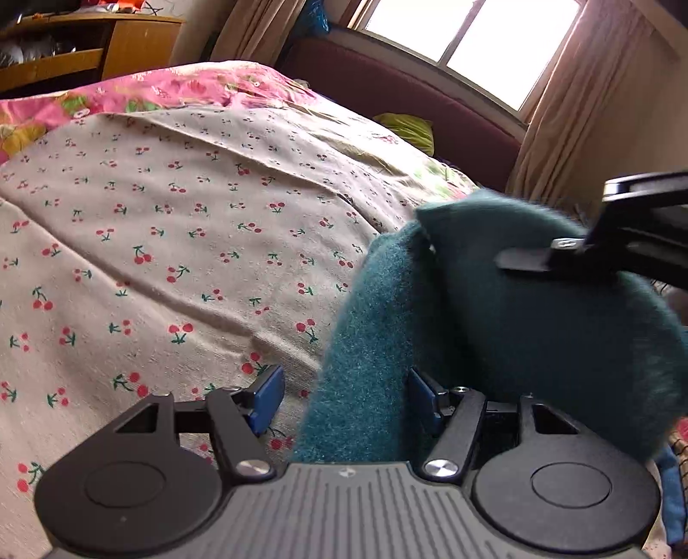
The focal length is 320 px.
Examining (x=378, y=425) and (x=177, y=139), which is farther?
(x=177, y=139)

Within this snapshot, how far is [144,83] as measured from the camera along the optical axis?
404 mm

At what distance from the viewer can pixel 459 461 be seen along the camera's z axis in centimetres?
6.2

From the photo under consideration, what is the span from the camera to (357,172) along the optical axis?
1.313 feet

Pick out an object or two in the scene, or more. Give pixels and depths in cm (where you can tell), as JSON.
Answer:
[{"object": "pink floral quilt", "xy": [181, 88], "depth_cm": 48.5}, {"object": "fuzzy teal knit garment", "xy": [495, 310]}, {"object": "green cloth", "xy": [409, 129], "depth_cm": 155.9}, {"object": "cherry-print bedsheet", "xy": [172, 241], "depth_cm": 19.4}, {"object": "maroon headboard", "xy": [409, 86], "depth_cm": 157.0}]

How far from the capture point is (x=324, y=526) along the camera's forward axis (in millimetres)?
44

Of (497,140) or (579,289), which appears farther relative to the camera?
(497,140)

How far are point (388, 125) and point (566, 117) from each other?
3.677 feet

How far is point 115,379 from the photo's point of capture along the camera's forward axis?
0.396 ft

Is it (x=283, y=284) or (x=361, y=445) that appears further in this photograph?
(x=283, y=284)

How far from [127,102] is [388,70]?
1715mm

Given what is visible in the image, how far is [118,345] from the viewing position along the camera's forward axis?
13.1 centimetres

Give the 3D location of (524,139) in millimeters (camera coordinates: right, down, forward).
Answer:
(1083, -968, 1553)

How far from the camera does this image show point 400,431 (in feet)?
0.435

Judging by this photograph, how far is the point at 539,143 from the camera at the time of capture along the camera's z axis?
148.7 centimetres

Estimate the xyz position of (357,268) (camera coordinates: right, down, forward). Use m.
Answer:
(0.008, -0.024, 0.253)

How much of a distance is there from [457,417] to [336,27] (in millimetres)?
2301

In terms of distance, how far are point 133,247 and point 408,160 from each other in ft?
2.366
